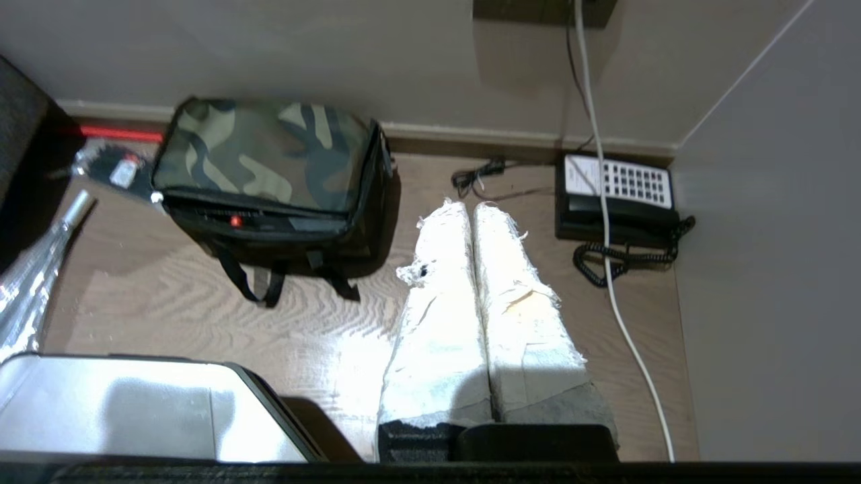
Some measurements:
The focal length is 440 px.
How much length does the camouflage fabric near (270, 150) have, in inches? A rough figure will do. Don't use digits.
twelve inches
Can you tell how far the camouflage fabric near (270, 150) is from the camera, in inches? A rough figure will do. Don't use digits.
twenty-six inches
